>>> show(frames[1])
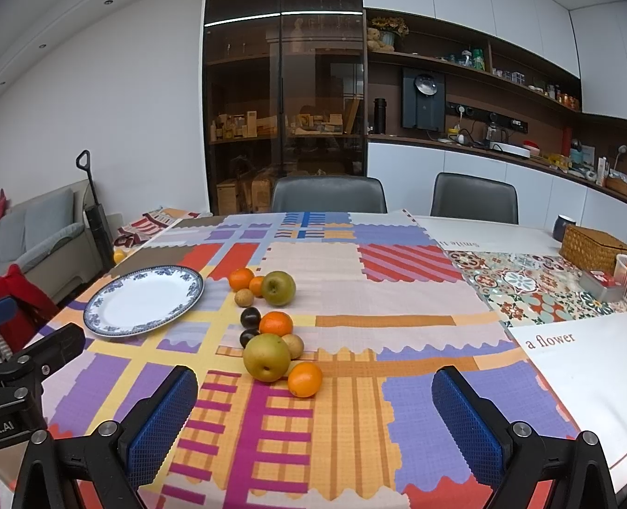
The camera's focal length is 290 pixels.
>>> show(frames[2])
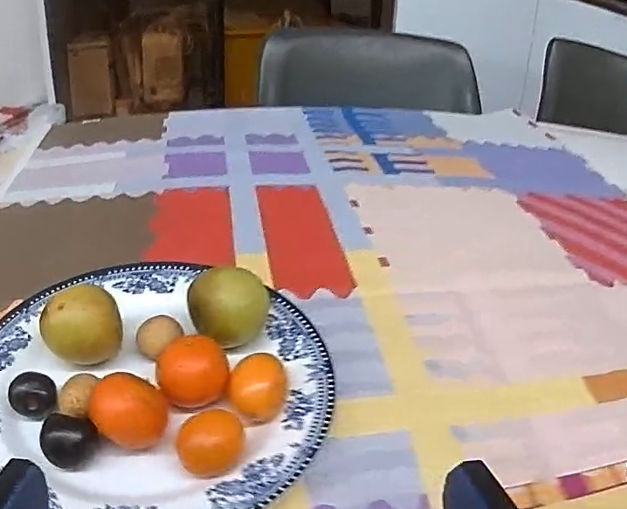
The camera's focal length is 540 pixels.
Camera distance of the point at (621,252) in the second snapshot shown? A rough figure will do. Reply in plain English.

Around 19 inches.

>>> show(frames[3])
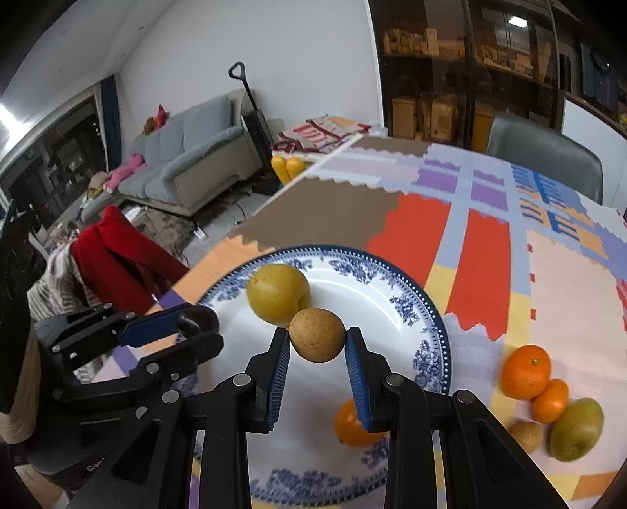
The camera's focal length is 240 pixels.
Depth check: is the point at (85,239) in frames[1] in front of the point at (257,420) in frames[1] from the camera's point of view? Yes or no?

No.

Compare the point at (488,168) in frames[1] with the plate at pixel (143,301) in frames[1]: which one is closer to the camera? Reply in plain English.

The plate at pixel (143,301) in frames[1], by the look of it.

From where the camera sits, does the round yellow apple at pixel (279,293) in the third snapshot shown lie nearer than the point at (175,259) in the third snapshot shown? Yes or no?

Yes.

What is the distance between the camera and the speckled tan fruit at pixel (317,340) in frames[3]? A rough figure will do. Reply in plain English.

Looks like 4 inches.

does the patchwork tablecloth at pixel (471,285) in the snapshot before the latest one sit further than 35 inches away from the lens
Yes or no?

No.

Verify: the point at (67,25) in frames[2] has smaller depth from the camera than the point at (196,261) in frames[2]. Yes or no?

No.

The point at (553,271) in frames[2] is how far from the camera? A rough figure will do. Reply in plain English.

It's about 17 inches away.

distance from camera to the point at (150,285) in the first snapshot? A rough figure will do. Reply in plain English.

Around 18 inches.

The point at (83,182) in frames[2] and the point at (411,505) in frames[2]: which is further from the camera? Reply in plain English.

The point at (83,182) in frames[2] is further away.

